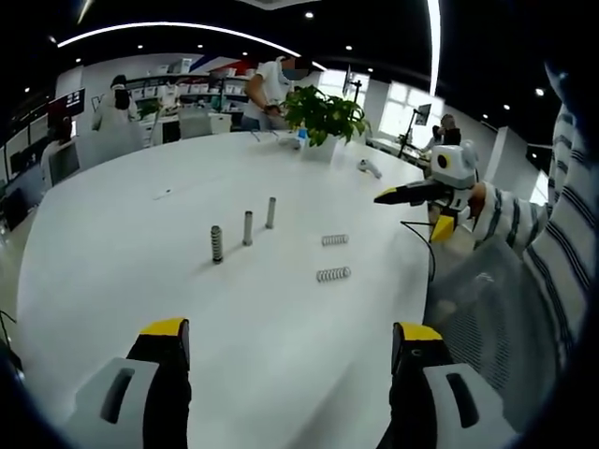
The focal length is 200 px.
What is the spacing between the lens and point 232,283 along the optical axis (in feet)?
0.816

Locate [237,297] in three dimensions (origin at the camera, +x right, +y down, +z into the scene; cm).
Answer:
(-7.3, 8.1, 23.2)

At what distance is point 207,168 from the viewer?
0.560 m

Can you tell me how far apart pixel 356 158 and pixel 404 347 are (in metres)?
1.138

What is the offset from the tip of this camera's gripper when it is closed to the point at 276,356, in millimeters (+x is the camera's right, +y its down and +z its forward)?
(-24, 72, 65)

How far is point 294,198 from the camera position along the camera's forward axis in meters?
0.478

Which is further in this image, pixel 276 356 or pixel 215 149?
pixel 215 149

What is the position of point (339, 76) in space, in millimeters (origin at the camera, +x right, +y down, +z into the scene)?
(1256, -4508, 4267)

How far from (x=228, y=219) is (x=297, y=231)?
0.133 meters

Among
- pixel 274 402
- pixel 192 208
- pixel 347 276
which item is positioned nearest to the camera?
pixel 274 402

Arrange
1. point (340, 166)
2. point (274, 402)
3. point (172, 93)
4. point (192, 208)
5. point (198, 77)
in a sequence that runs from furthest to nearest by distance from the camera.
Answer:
point (198, 77)
point (172, 93)
point (340, 166)
point (192, 208)
point (274, 402)

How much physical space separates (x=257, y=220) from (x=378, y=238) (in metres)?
0.254

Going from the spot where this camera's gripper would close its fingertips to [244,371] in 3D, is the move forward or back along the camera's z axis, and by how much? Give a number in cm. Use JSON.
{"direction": "forward", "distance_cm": 4.4}

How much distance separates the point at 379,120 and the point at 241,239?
5785 mm

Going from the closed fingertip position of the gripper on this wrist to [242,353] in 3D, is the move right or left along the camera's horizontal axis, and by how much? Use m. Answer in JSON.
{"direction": "left", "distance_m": 0.059}

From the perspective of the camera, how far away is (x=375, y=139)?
3.197 metres

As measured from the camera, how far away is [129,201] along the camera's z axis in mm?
351

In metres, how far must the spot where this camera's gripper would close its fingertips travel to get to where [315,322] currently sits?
0.122

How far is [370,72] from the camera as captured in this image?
3968mm

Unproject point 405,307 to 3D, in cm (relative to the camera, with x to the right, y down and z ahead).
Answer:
(17.1, 11.5, 25.9)

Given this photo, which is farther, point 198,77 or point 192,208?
point 198,77

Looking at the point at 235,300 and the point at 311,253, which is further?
the point at 311,253

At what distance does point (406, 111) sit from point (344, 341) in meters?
5.873

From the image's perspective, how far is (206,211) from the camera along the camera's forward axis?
14.60 inches

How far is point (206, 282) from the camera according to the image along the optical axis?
24.0cm

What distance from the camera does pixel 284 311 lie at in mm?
231

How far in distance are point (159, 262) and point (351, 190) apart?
554 millimetres
